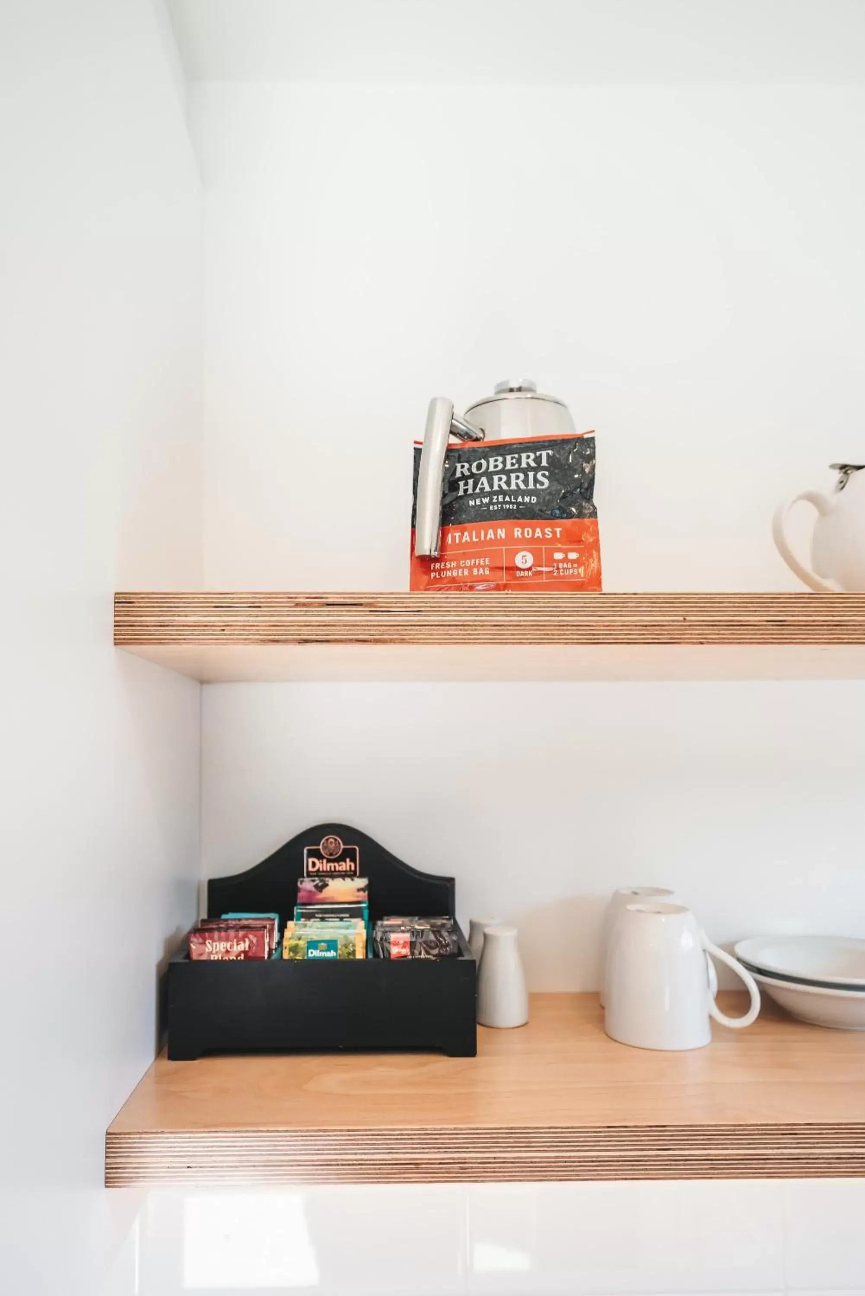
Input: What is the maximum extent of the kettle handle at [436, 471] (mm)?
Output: Approximately 111 millimetres.
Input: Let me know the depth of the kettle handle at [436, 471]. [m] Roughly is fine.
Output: Approximately 0.80 metres.
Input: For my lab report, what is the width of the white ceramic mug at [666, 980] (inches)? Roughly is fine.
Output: Approximately 4 inches.
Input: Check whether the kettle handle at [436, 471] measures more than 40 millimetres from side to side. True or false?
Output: False.
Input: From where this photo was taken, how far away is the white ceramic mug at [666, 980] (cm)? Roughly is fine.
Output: Approximately 82 centimetres.
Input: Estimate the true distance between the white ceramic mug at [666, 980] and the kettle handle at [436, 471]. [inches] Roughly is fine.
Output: Approximately 15 inches.
